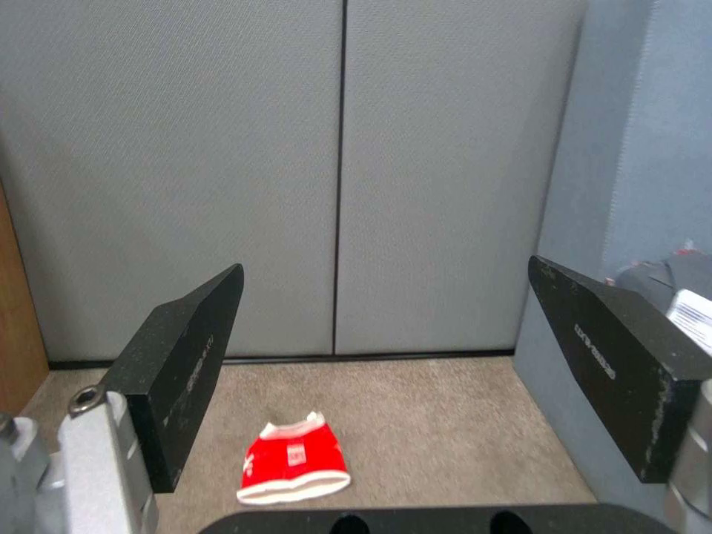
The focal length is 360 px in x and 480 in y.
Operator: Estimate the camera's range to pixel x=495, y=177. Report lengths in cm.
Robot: 68
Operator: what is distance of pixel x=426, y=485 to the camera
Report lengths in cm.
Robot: 60
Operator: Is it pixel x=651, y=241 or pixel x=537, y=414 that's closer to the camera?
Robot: pixel x=651, y=241
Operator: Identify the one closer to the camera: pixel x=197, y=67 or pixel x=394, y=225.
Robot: pixel x=197, y=67
